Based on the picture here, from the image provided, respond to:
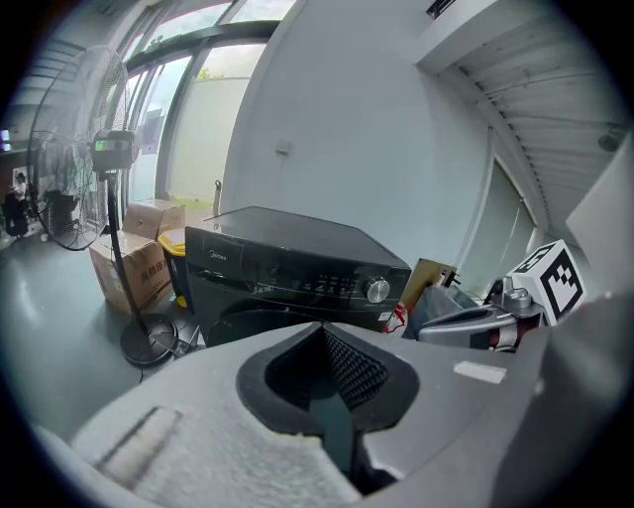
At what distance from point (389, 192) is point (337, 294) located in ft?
3.145

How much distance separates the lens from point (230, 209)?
92.7 cm

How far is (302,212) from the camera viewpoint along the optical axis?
0.987 metres

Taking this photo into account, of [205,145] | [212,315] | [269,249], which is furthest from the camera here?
[205,145]

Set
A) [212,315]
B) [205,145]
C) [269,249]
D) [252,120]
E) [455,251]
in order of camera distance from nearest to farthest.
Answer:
[269,249]
[212,315]
[252,120]
[205,145]
[455,251]

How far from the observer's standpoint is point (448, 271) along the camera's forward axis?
120.5 centimetres

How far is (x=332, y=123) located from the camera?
0.800 m

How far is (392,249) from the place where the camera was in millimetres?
1148

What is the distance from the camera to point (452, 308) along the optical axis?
92.9 cm

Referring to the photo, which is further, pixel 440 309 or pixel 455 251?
pixel 455 251

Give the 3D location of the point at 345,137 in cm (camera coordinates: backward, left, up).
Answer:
(-83.8, -17.4, 74.4)

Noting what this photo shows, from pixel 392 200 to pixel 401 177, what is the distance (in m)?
0.193

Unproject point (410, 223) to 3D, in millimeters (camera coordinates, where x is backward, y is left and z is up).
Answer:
(-1085, -739, 217)

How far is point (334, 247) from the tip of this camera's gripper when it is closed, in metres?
0.268

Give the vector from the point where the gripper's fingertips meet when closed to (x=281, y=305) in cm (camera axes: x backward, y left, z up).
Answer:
(-22.6, 9.5, -7.5)

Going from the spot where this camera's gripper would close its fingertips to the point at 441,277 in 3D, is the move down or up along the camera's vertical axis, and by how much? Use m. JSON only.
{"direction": "down", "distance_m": 0.196}

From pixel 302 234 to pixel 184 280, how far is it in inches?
38.31

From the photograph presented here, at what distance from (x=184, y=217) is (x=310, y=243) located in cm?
143.3

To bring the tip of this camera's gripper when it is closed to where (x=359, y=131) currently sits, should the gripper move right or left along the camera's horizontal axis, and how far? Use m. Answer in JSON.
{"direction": "right", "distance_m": 0.262}

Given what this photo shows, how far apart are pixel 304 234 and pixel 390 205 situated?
877 millimetres

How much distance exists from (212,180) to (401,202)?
1532mm

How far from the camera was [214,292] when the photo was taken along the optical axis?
1.064 ft

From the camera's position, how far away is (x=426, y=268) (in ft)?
4.017

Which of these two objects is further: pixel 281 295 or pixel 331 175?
pixel 331 175

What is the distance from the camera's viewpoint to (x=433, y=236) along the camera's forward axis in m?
1.148

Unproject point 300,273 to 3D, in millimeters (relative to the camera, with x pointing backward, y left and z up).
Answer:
(-310, 38, -48)

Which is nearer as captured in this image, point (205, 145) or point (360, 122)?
point (360, 122)
